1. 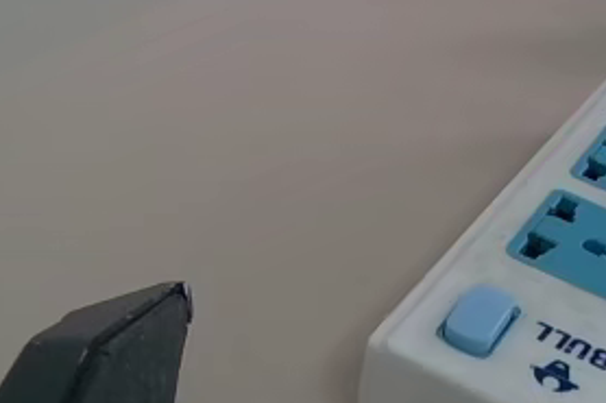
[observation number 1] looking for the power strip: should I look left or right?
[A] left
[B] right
[B]
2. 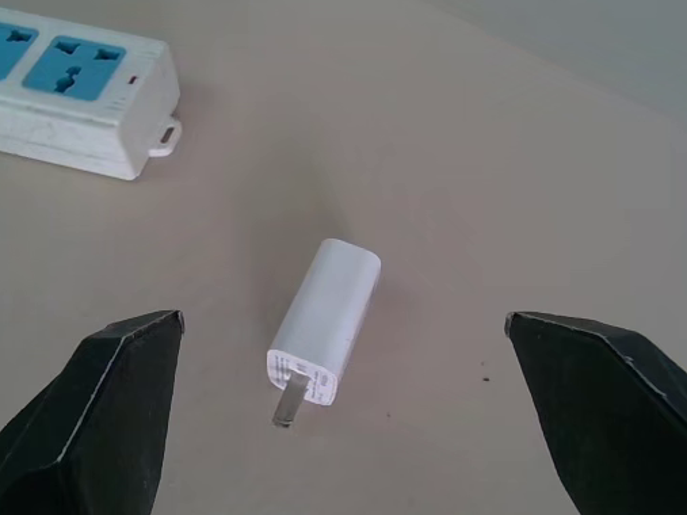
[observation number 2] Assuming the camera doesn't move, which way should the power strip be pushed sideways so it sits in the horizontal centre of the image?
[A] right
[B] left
[A]
